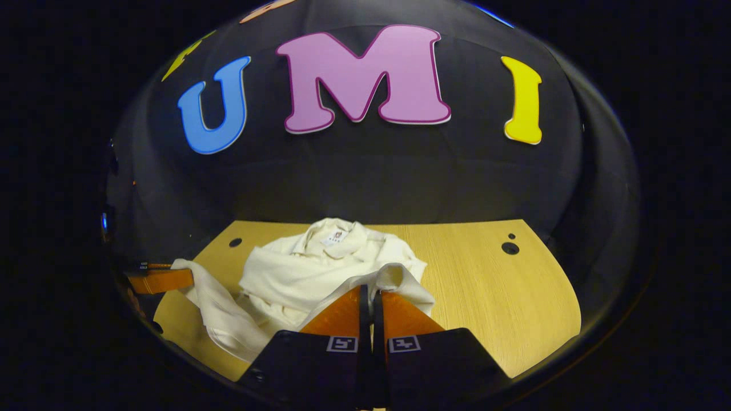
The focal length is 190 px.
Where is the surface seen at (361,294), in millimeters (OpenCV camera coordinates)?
(-4, 70, 120)

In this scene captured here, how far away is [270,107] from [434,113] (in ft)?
1.170

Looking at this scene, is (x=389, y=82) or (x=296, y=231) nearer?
(x=389, y=82)

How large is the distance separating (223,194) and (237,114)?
346 millimetres

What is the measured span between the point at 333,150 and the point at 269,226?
385 millimetres

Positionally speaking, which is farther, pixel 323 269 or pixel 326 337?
pixel 323 269

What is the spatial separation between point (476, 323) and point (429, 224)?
340mm

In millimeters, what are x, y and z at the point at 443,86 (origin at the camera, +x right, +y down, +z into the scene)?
(154, -283, 261)

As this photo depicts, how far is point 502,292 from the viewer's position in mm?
256

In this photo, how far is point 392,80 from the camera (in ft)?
0.867

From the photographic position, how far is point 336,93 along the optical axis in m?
0.290

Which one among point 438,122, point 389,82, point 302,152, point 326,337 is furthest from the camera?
point 302,152

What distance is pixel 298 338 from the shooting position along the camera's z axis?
0.058m

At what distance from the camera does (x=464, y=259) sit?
14.34 inches

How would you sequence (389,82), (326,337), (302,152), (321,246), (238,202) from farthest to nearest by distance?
(238,202), (321,246), (302,152), (389,82), (326,337)

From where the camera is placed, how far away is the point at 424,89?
0.270 metres

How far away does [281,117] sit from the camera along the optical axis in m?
0.328

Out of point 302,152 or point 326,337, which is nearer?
point 326,337

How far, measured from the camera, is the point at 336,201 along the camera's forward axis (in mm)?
488

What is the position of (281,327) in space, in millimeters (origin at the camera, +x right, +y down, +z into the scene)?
(-152, 236, 233)

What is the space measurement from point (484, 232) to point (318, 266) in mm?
451

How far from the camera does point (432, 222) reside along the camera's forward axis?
506 mm

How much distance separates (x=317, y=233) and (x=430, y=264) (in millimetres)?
316
